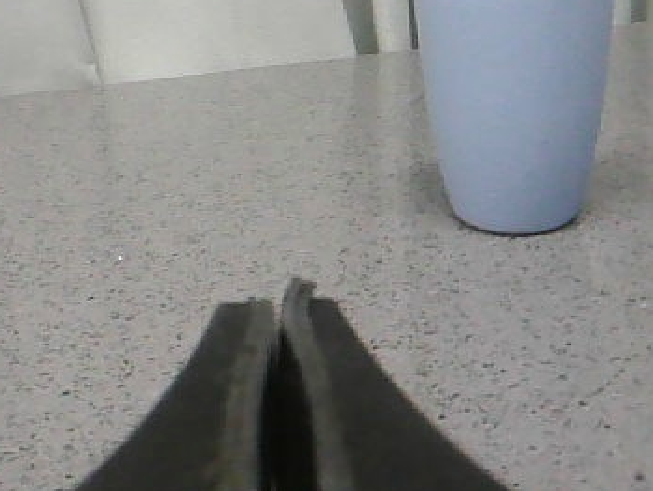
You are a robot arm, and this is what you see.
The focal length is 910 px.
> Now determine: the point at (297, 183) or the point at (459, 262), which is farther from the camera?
point at (297, 183)
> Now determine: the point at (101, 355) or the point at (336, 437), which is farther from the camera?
point at (101, 355)
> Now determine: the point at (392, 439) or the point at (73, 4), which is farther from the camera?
point at (73, 4)
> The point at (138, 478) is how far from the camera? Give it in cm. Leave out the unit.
7.5
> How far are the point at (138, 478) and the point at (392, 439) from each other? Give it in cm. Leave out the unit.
2.3
